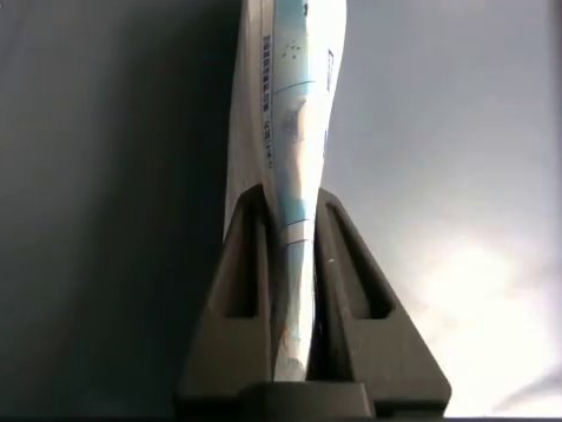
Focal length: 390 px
<question>Which has more distance from the camera: the surface at (x=210, y=205) or the surface at (x=517, y=93)?</question>
<answer>The surface at (x=517, y=93).</answer>
<question>What's the camera's distance to the surface at (x=434, y=225)?</question>
<answer>7.0 inches.</answer>
<question>Depth to the surface at (x=535, y=120), please.</question>
<answer>7.8 inches.</answer>
<question>nearer the camera? the surface at (x=480, y=340) or the surface at (x=502, y=122)</question>
<answer>The surface at (x=480, y=340).</answer>
<question>Compute the depth of the surface at (x=435, y=193) in camera coordinates.</question>
<answer>7.2 inches.</answer>
<question>Compute the norm of the vector from the surface at (x=435, y=193) to the surface at (x=517, y=93).</question>
<answer>2.8 inches.</answer>
<question>The surface at (x=535, y=120) and the surface at (x=210, y=205): distance?</question>
<answer>6.5 inches.</answer>
